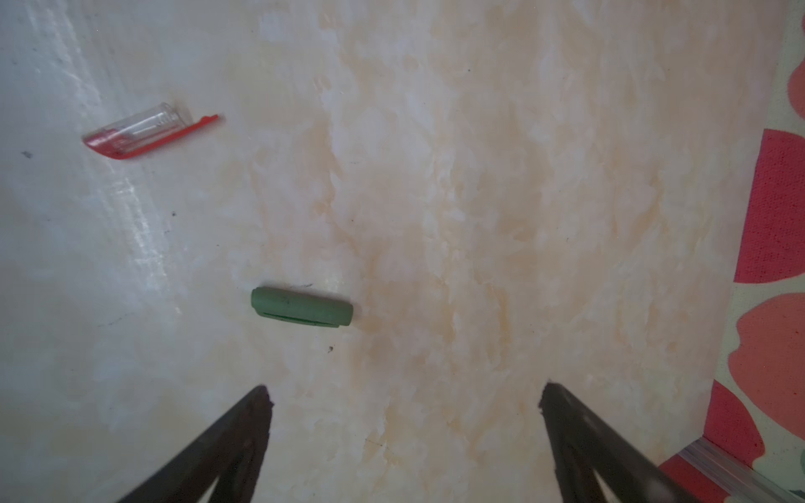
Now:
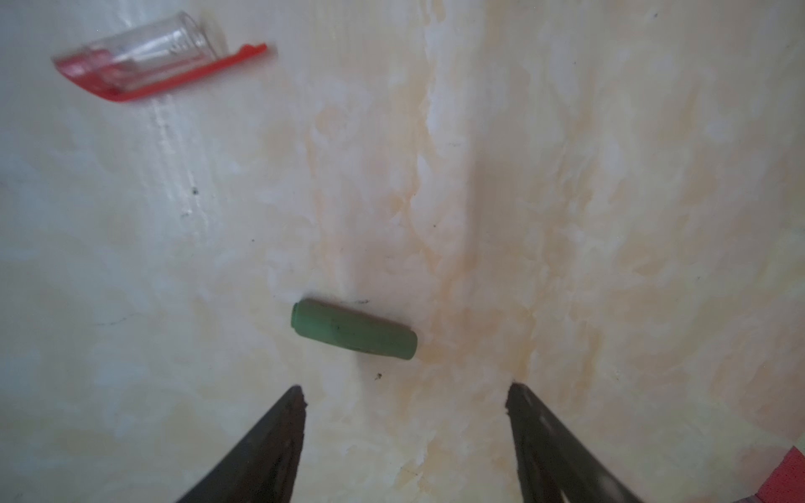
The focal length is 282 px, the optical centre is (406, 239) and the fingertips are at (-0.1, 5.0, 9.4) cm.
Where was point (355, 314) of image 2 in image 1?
[303, 296]
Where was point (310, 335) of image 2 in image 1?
[266, 311]
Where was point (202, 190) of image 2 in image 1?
[178, 213]
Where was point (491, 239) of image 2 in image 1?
[396, 226]
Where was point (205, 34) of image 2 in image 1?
[177, 113]
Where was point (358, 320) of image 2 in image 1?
[303, 297]
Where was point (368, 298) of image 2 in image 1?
[311, 281]
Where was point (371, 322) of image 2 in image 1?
[314, 298]
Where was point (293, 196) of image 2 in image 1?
[245, 210]
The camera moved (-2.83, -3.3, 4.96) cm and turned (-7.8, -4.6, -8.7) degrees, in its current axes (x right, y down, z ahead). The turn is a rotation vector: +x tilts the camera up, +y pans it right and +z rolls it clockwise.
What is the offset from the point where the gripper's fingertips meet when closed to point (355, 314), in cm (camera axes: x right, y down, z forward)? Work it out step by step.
Same point in image 1: (303, 296)
Lens distortion: small
Corrected for the turn = (303, 296) rotated by (7.8, 4.6, 8.7) degrees = (325, 242)
Disparity in y = 242 - 314 = -72 px
Pixels from centre = 242 - 239 = 3 px
Depth = (focal length × move down - pixels from centre × move ahead) / disparity = (282 × (-3.3) - 3 × 4.96) / (-72) = (-930.6 - 14.88) / (-72) = -945.48 / (-72) = 13.1 cm
Right of the camera ≈ -2.4 cm
Down from the camera ≈ 3.3 cm
Offset = (right, down, depth) - fingertips = (-2.4, 3.3, 13.1) - (-0.1, 5.0, 9.4) = (-2.3, -1.7, 3.7) cm
Is that point where the fingertips would close? no
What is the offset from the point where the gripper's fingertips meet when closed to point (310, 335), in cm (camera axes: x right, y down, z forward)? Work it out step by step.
Same point in image 1: (266, 311)
Lens distortion: small
Corrected for the turn = (266, 311) rotated by (7.8, 4.6, 8.7) degrees = (290, 251)
Disparity in y = 251 - 335 = -84 px
Pixels from centre = 251 - 239 = 12 px
Depth = (focal length × move down - pixels from centre × move ahead) / disparity = (282 × (-3.3) - 12 × 4.96) / (-84) = (-930.6 - 59.52) / (-84) = -990.12 / (-84) = 11.8 cm
Right of the camera ≈ -4.0 cm
Down from the camera ≈ 3.8 cm
Offset = (right, down, depth) - fingertips = (-4.0, 3.8, 11.8) - (-0.1, 5.0, 9.4) = (-3.9, -1.2, 2.4) cm
Is that point where the fingertips would close? no
